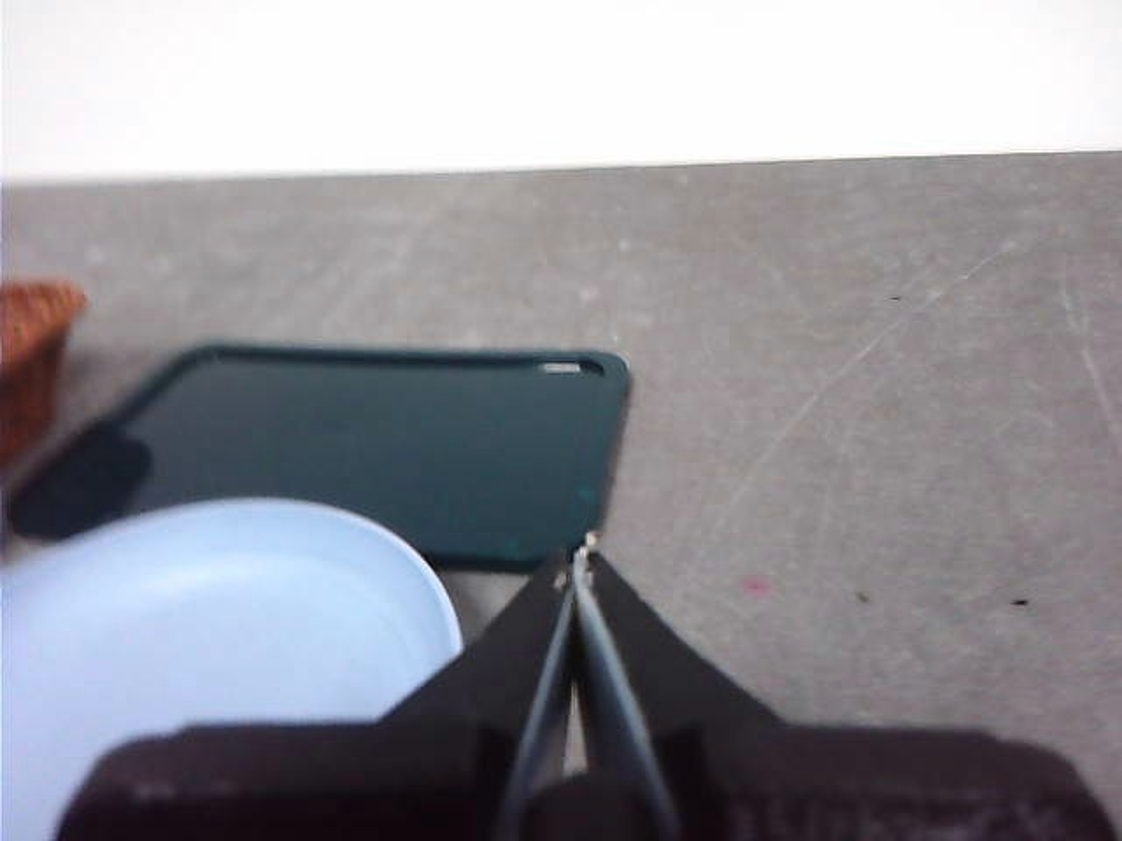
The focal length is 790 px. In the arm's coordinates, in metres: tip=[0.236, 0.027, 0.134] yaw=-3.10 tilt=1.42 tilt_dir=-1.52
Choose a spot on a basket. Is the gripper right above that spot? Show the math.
Basket: at (35, 335)
Going straight down, the gripper lands: below the image
Gap right in the image ≈ -0.260 m
Gap up in the image ≈ 0.256 m
Image right, in the arm's axes = (cos(yaw), sin(yaw)) = (cos(-3.10), sin(-3.10)) = (-0.999, -0.042)
Image up, in the arm's axes = (-sin(yaw), cos(yaw)) = (0.042, -0.999)
Move = gap right × image right + gap up × image up = -0.260 × (-0.999, -0.042) + 0.256 × (0.042, -0.999) = (0.270, -0.245) m
Target = tip + move = (0.236, 0.027) + (0.270, -0.245) = (0.506, -0.218) m
Distance to move = √(0.270² + (-0.245)²) = 0.365 m
Lined up (within 0.02 m)? 0.365 ≥ 0.02, so no
